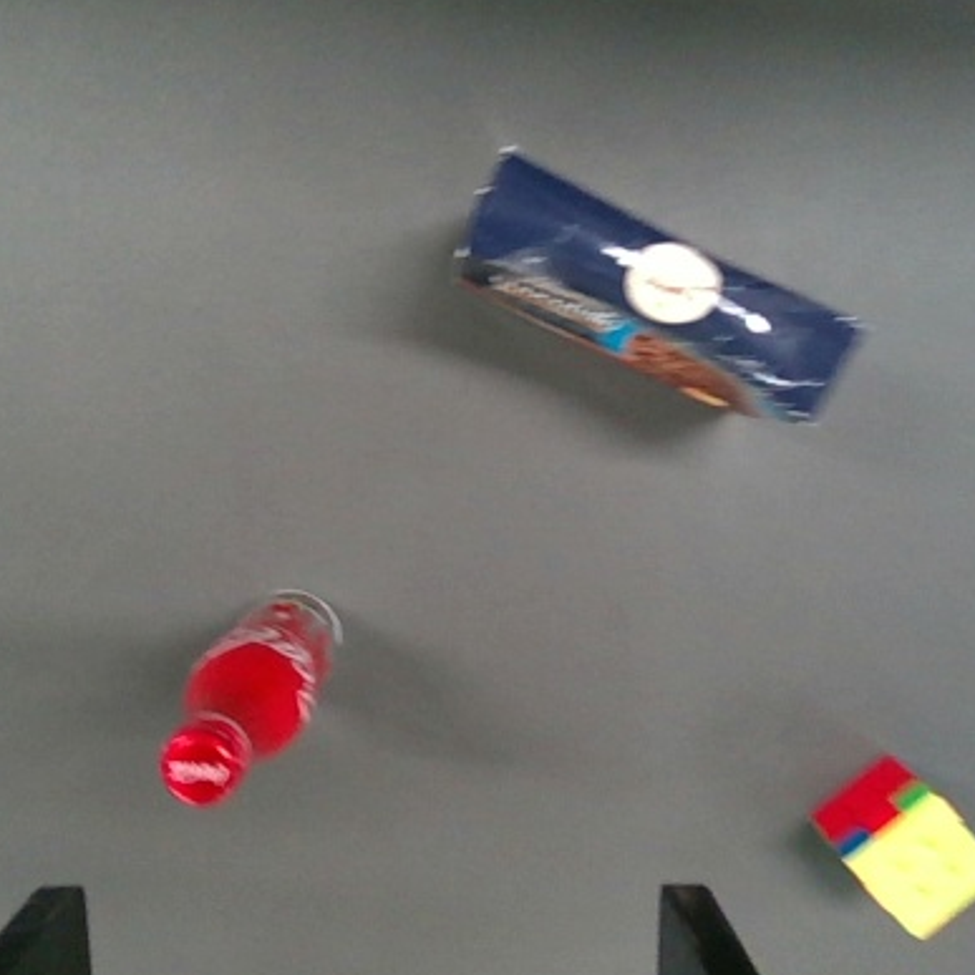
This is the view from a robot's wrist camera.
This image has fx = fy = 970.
**Question:** From the jaws, how far left or right is the bottle?
**Answer:** 6.2 centimetres left

**Question:** how far ahead of the gripper tips is the bottle along its axis
**Answer:** approximately 24.1 centimetres

